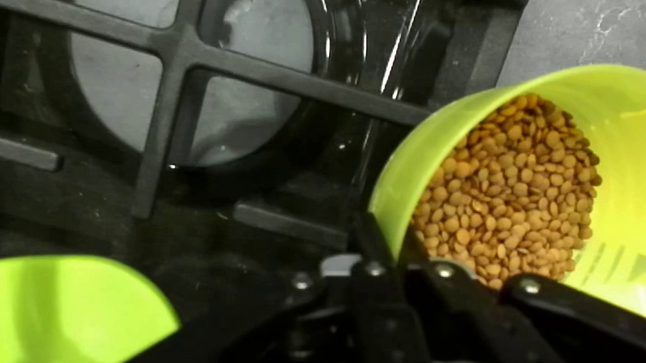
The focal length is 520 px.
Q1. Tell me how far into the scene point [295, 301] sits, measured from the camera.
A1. 11.1 cm

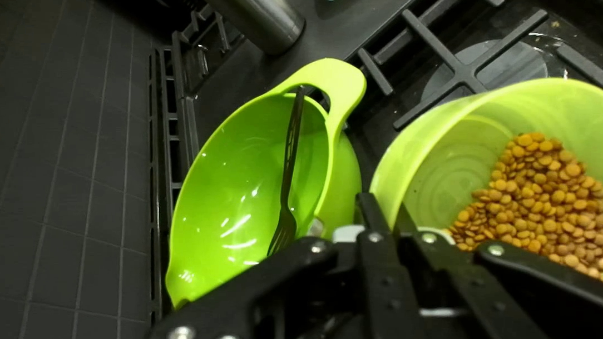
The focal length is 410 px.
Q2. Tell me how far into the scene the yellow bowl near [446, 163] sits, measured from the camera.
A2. 20.8 cm

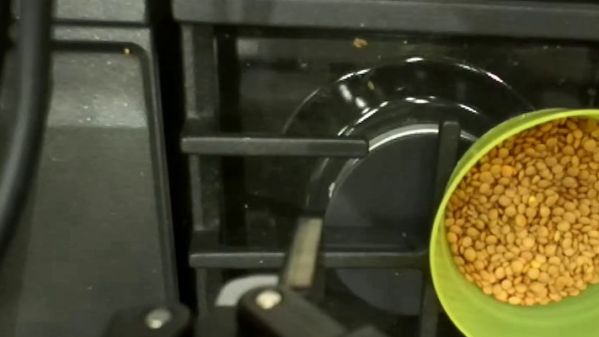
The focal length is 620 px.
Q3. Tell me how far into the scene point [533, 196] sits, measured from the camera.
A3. 27.5 cm

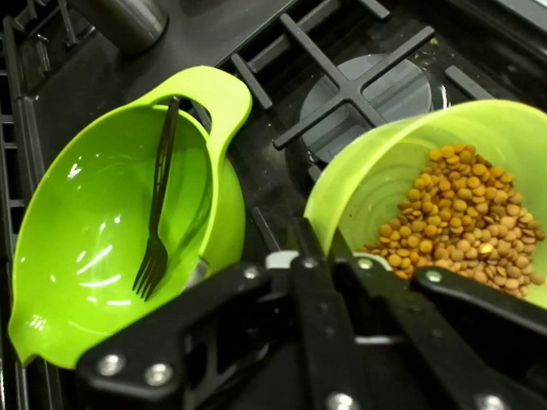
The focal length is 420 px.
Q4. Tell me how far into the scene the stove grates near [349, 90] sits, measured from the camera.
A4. 33.9 cm

